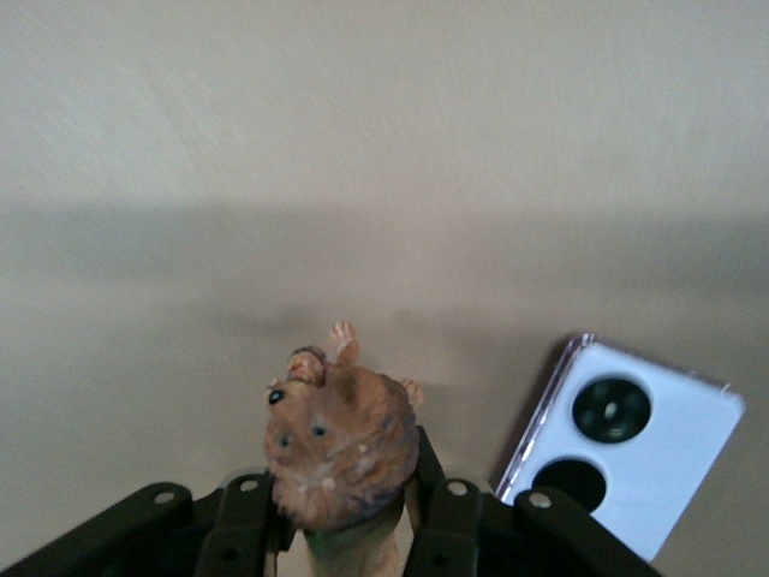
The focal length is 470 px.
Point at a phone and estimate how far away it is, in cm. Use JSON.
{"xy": [626, 433], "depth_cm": 18.9}
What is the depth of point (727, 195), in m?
0.179
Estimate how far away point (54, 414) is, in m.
0.219
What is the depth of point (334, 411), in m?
0.108
